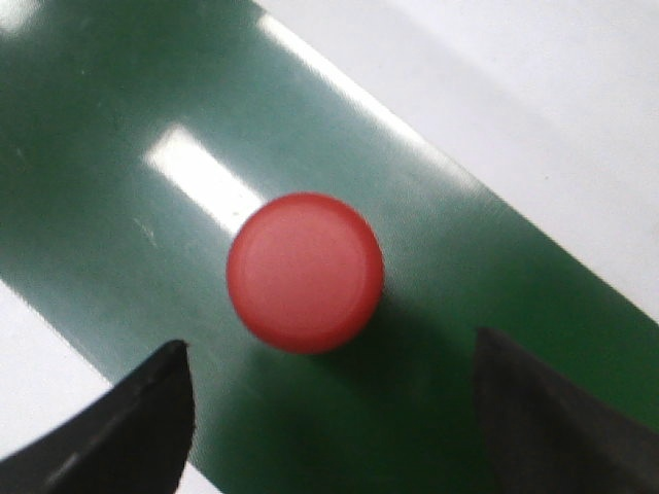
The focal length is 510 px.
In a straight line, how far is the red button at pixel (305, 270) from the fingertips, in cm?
~2.5 cm.
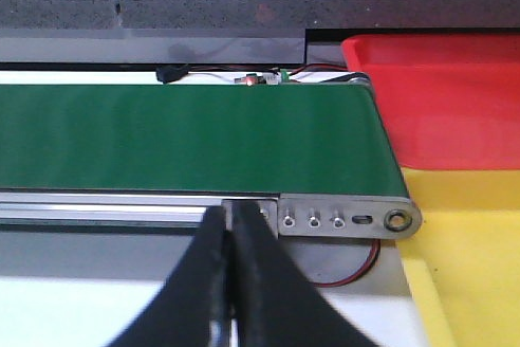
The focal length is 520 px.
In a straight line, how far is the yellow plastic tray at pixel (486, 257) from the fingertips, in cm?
~29.4 cm.
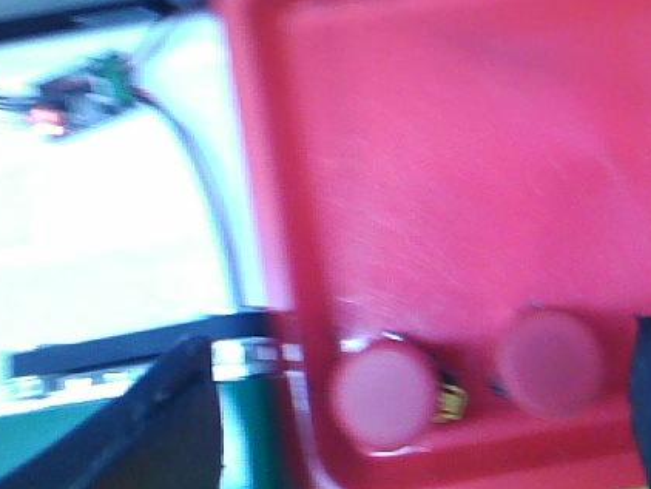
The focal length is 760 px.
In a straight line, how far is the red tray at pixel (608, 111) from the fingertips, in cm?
~26.5 cm.
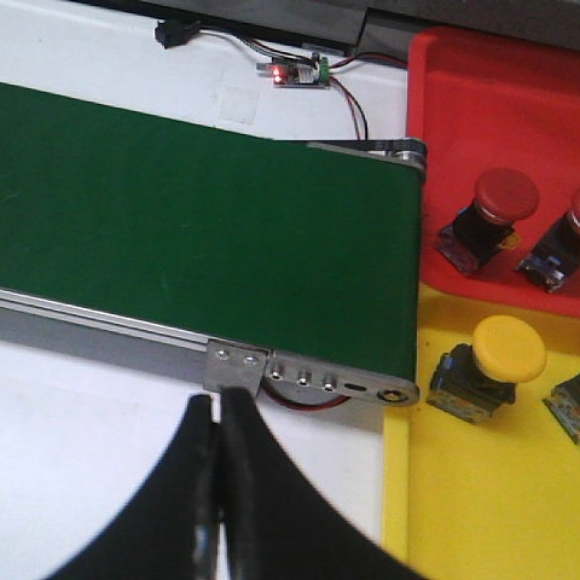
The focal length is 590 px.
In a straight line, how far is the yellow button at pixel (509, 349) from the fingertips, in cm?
~24.6 cm.
